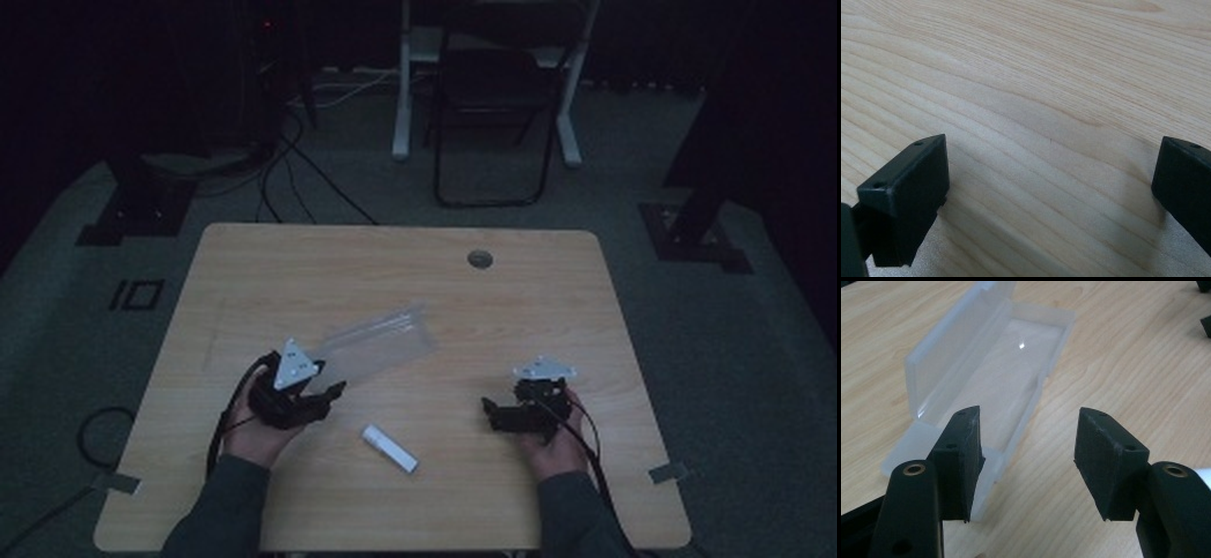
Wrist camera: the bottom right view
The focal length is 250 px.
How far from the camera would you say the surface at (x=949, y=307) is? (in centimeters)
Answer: about 29.2cm
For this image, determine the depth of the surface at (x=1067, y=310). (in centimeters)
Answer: about 28.2cm
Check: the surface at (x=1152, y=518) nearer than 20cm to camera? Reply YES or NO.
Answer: YES
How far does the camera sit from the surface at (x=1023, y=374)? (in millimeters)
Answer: about 227mm
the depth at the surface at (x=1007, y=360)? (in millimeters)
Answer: about 238mm
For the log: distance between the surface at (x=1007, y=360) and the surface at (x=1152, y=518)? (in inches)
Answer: about 7.6in
